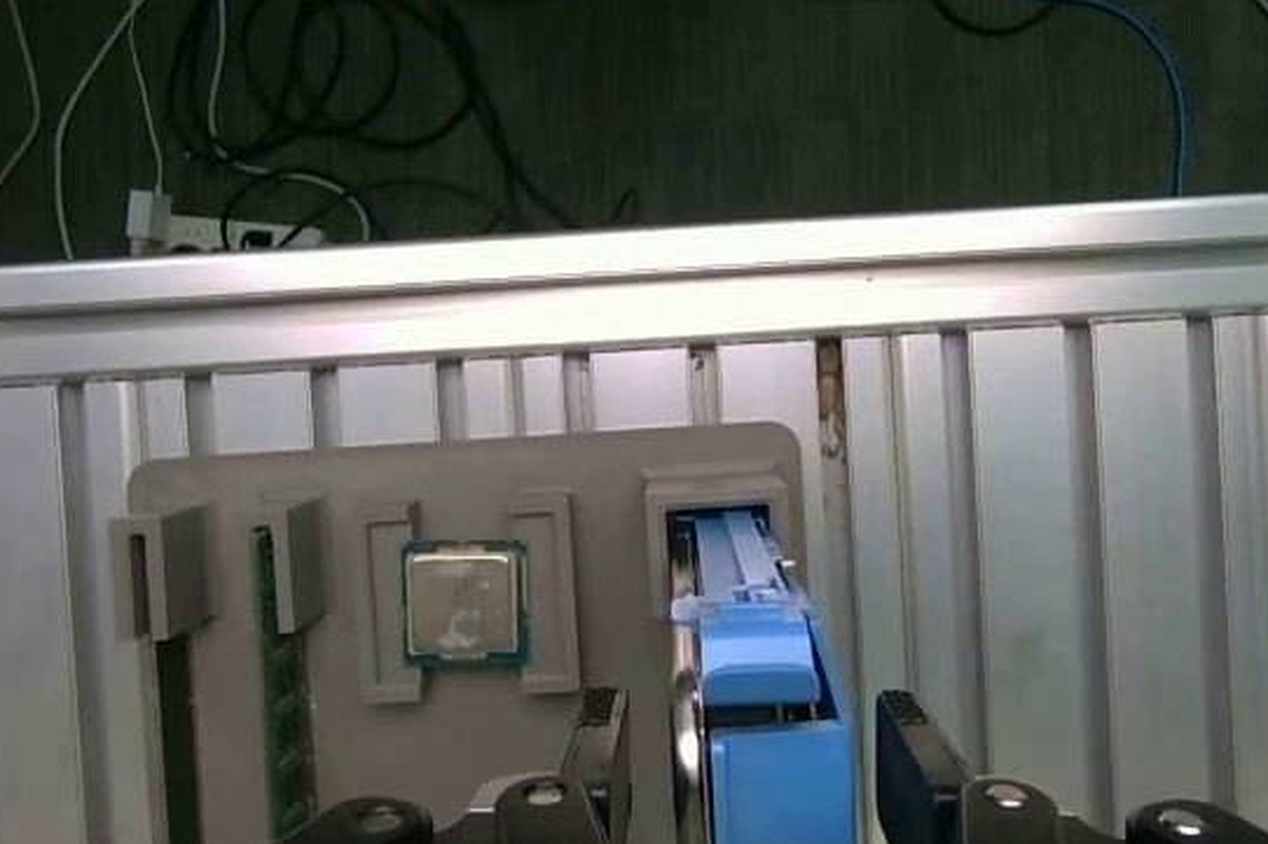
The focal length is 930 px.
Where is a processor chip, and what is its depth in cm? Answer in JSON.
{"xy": [464, 587], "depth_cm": 27.0}
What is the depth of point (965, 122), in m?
1.139
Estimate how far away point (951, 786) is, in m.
0.114
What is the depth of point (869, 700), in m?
0.294
